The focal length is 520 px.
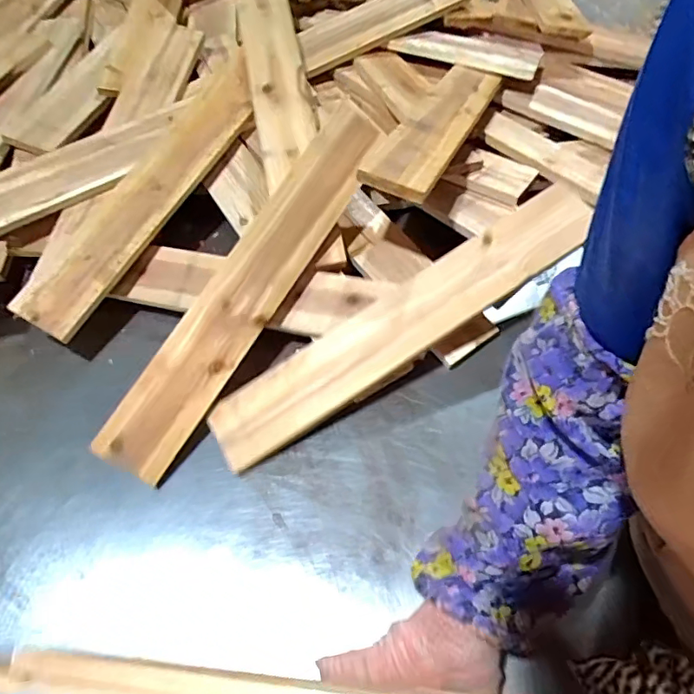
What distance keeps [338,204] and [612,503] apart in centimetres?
43.3

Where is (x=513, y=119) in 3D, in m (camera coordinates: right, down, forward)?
(0.256, -0.350, 0.803)

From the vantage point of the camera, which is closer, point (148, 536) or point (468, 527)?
point (468, 527)

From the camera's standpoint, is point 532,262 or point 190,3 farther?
point 190,3

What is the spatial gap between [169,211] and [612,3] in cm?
90.2

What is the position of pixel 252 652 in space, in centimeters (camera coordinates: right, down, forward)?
(-8.7, 28.4, 48.5)

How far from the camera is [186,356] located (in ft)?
1.874

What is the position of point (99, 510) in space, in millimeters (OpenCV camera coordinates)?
(-265, 175, 558)

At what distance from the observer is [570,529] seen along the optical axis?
358 millimetres

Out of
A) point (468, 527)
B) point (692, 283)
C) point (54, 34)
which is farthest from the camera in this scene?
point (54, 34)

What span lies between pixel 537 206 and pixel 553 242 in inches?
2.15

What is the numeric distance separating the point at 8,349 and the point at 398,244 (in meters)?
0.529

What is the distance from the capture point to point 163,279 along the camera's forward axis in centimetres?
67.4

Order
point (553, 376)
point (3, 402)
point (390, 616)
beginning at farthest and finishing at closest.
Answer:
point (3, 402), point (390, 616), point (553, 376)

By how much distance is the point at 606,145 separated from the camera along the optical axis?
78.1 cm

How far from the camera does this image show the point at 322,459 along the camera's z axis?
575mm

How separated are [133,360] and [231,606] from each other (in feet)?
1.052

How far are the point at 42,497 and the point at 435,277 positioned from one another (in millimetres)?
502

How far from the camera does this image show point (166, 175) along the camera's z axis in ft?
2.291

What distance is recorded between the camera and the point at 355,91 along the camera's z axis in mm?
832

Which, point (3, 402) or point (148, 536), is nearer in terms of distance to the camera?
point (148, 536)

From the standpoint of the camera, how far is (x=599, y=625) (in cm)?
46.1

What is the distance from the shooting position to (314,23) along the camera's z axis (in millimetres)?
858
